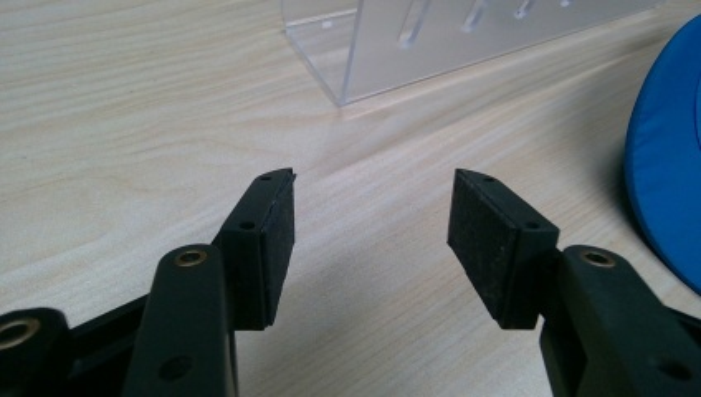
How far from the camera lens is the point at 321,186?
0.15 meters

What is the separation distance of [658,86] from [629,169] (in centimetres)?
4.3

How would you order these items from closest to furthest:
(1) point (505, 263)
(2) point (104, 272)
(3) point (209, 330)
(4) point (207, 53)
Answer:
(3) point (209, 330), (1) point (505, 263), (2) point (104, 272), (4) point (207, 53)

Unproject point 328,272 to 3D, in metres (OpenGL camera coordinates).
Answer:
(-0.008, -0.027, -0.132)

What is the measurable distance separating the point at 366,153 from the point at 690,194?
0.16m

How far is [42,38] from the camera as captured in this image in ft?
0.55

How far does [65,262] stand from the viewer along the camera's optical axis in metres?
0.12

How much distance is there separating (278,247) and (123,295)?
6.9 cm

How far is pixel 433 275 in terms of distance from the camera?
138mm

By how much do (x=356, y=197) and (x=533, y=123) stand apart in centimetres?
11.3

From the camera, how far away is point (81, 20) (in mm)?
179

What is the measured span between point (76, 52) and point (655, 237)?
0.28 metres

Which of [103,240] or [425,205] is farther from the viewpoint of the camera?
[425,205]

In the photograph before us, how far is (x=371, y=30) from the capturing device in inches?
5.58

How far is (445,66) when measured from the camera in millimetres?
194

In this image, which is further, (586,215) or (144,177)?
(586,215)

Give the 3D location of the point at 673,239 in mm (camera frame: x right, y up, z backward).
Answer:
(146, -18, -161)

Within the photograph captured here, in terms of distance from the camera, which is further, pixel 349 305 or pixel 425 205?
pixel 425 205

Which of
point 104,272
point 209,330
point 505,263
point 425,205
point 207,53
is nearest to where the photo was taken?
point 209,330

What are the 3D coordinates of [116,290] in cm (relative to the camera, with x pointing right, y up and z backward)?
(-7.7, -3.0, -11.7)

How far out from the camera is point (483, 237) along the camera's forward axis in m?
0.09

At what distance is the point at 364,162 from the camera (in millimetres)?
161
